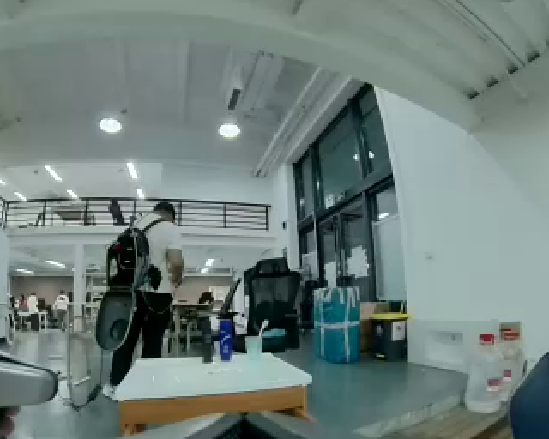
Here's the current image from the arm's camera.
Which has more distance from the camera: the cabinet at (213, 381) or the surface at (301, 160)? the surface at (301, 160)
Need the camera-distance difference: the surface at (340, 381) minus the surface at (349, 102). approximately -3.03 metres
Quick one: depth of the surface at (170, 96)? approximately 5.72 metres
